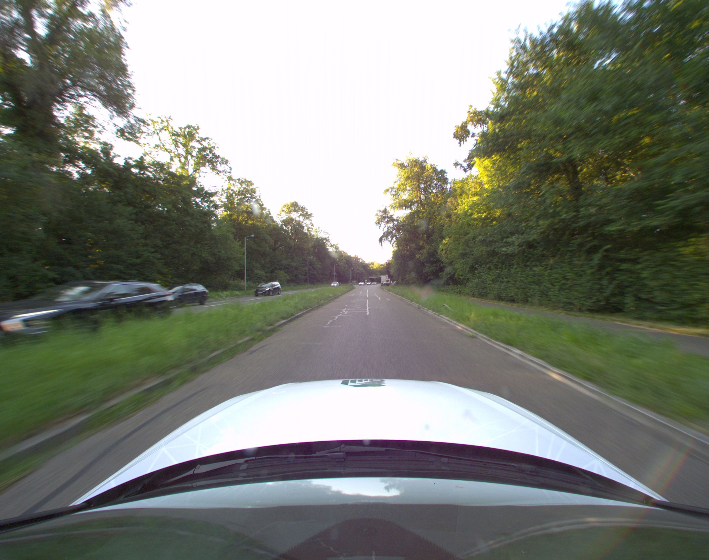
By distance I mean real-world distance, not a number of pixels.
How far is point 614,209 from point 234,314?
1243 centimetres

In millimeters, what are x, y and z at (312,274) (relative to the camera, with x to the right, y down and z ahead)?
(-14071, -1207, 79245)

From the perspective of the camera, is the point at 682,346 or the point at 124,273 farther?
the point at 124,273

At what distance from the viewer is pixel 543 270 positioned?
1223 cm

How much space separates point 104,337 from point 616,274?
1431cm

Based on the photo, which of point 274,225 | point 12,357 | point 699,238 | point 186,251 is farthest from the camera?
point 274,225

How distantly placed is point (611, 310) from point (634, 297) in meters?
1.98

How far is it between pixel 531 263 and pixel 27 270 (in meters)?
27.7

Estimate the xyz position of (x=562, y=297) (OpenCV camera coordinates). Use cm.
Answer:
(834, 78, 1092)

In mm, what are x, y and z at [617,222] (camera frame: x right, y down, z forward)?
(7741, -1667, 7948)

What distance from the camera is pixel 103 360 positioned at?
12.8ft

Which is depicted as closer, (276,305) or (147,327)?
(147,327)

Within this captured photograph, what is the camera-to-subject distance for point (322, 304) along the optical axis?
16964 millimetres

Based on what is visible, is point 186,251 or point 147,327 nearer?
point 147,327

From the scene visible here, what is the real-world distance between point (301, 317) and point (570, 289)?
36.6 ft

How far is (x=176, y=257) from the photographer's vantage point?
2623cm

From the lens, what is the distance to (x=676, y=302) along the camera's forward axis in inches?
300

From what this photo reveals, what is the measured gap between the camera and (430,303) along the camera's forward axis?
14014mm

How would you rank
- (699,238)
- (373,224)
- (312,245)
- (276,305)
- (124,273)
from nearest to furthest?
(699,238), (276,305), (124,273), (373,224), (312,245)

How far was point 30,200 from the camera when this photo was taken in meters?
13.3

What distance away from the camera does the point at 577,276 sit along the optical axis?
10.2 metres

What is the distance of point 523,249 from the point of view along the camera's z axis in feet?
44.9

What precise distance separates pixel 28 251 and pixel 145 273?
6.77 meters
